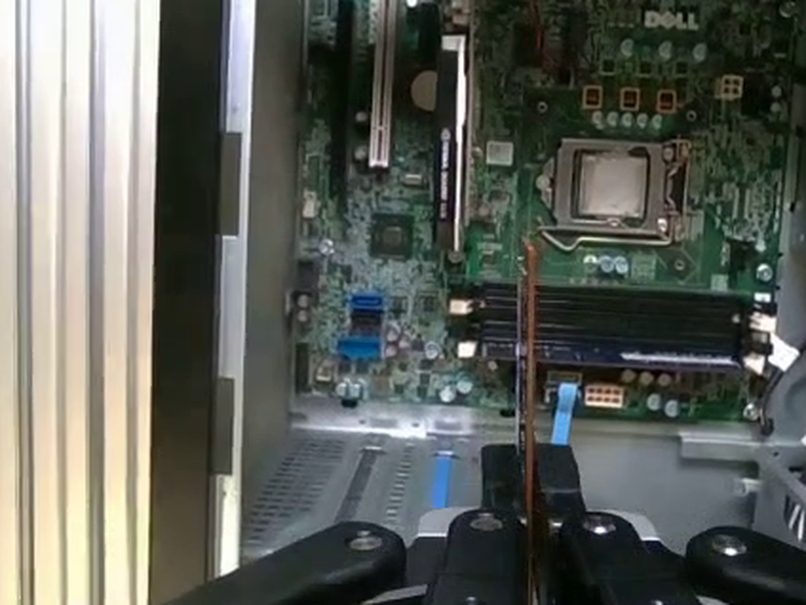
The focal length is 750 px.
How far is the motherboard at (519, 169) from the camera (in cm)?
37.9
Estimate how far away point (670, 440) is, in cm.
40.7
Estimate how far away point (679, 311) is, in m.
0.380
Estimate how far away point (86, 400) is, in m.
0.409
